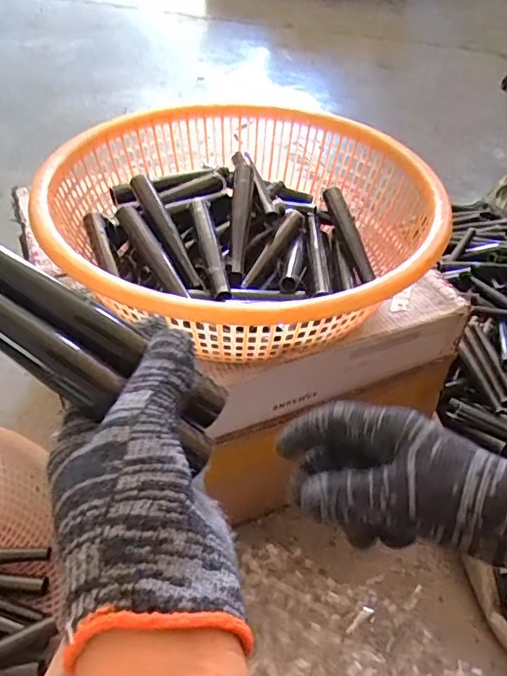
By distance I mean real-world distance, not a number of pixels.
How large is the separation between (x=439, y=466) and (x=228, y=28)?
219.8 cm

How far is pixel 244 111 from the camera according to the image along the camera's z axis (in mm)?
690

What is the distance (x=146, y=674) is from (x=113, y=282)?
311 millimetres

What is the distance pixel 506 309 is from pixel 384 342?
18.97 inches

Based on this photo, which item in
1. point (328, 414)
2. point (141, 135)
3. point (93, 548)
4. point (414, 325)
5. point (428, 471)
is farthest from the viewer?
point (141, 135)

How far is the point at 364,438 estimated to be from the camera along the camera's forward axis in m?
0.326

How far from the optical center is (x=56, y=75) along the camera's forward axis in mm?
1616

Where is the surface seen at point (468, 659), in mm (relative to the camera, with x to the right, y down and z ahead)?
(247, 370, 623)

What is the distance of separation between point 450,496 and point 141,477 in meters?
0.174

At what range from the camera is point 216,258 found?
54.3cm

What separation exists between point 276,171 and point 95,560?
649 mm

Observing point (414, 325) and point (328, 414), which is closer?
point (328, 414)

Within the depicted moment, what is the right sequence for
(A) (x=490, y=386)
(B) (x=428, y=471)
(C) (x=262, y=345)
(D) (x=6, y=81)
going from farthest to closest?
(D) (x=6, y=81) > (A) (x=490, y=386) > (C) (x=262, y=345) > (B) (x=428, y=471)

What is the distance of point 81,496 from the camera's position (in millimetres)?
188

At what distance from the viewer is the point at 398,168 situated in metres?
0.605

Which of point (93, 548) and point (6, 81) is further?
point (6, 81)

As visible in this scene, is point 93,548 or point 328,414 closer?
point 93,548

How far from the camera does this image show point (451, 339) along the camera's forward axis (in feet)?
2.096

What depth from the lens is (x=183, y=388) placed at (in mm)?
225

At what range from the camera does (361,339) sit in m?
0.576

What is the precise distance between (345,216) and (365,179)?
0.057m

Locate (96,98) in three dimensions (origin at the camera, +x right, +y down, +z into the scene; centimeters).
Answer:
(-44.7, -67.8, 154.0)

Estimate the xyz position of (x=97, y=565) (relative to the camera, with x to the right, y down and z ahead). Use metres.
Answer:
(-0.049, 0.072, 0.172)
